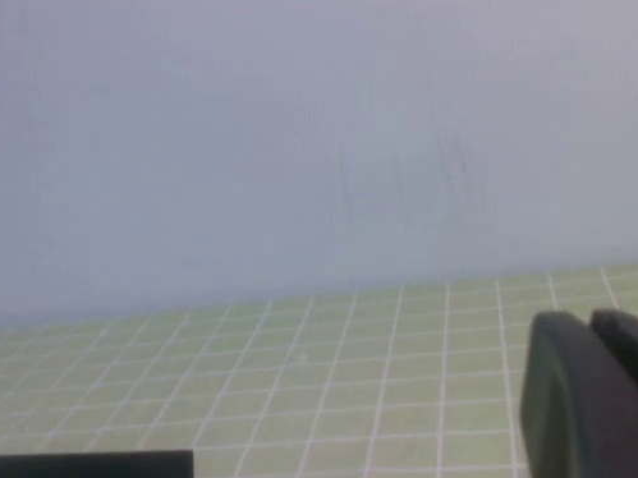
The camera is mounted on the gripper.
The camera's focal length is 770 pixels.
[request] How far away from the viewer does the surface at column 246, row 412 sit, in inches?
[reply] 26.6 inches
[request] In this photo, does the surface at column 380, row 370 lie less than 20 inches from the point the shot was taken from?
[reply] No
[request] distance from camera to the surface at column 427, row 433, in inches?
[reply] 23.4 inches
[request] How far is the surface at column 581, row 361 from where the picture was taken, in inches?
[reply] 3.9 inches
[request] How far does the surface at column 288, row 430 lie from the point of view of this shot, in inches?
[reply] 25.0 inches
